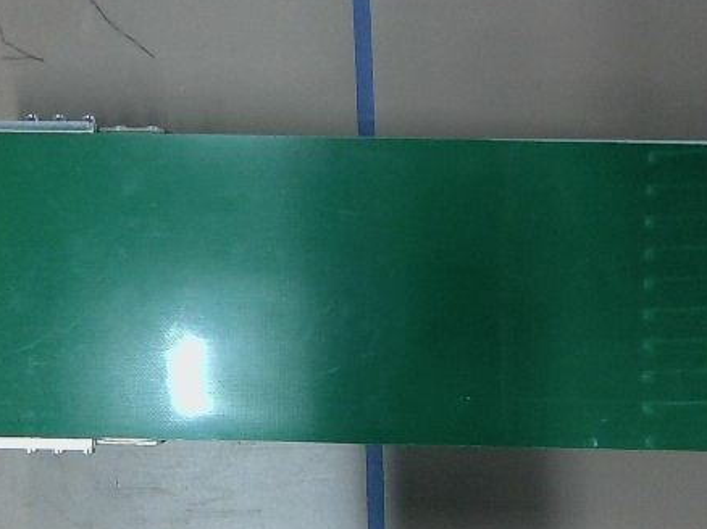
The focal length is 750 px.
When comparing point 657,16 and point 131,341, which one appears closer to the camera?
point 131,341

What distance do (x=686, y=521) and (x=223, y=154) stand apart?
0.333 m

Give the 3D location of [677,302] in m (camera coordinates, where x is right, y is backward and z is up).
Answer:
(0.159, -0.364, -0.019)

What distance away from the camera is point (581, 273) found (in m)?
0.366

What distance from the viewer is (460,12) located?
43.2 centimetres

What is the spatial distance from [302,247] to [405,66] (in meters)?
0.135

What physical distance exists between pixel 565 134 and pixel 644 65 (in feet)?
0.196

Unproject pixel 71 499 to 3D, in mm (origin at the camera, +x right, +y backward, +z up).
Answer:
(-166, -438, -139)

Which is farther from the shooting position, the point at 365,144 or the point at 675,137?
the point at 675,137

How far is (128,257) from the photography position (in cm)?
36.9

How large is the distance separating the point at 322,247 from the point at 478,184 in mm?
83

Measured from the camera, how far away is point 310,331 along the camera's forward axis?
1.207 ft

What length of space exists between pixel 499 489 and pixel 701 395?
5.02 inches

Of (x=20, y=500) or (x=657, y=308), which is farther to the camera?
(x=20, y=500)

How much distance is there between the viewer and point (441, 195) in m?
0.367

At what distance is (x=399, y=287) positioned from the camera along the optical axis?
1.206ft

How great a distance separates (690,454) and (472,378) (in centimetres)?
15.9

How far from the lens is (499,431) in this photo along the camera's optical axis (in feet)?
1.195

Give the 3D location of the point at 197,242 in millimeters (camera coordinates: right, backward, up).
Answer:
(-77, -369, 11)

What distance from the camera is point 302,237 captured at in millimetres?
369

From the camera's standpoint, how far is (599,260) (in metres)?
0.365
